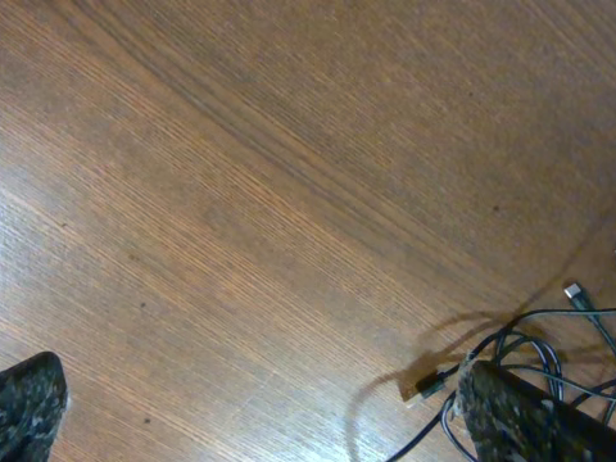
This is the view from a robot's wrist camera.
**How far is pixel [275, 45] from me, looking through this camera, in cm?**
The camera is 24.0 cm from pixel [275, 45].

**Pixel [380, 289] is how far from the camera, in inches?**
The camera is 10.7 in from pixel [380, 289].

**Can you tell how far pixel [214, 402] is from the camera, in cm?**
Somewhere near 27.0 cm.

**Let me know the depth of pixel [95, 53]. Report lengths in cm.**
About 22.7 cm.

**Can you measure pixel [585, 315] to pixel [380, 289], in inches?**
I'd say 5.6 in.

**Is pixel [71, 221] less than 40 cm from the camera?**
Yes.

